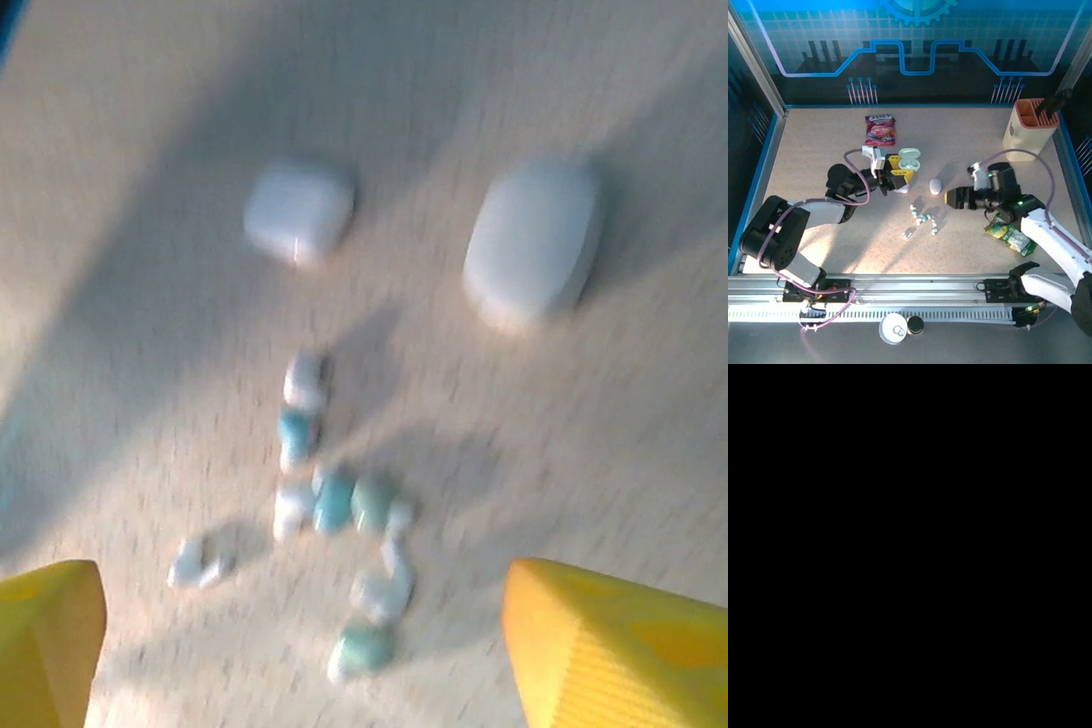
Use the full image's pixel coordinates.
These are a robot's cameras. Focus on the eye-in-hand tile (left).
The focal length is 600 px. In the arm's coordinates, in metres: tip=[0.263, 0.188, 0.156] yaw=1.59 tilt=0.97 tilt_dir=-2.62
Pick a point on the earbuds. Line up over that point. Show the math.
Earbuds: pixel (329, 502)
Going straight down, the gripper lands at: (539, 587)
Error right in the picture ~ -0.075 m
Error up in the picture ~ 0.033 m
Picture right, in the arm's axes = (cos(yaw), sin(yaw)) = (cos(1.59), sin(1.59)) = (-0.019, 1.000)
Picture up, in the arm's axes = (-sin(yaw), cos(yaw)) = (-1.000, -0.019)
Move = error right * picture right + error up * picture up = -0.075 * (-0.019, 1.000) + 0.033 * (-1.000, -0.019) = (-0.032, -0.076) m
Goal = tip + move = (0.263, 0.188) + (-0.032, -0.076) = (0.231, 0.112) m
Distance to move = sqrt((-0.032)**2 + (-0.076)**2) = 0.082 m
Already lined up (within 0.02 m)? 0.082 >= 0.02, so no
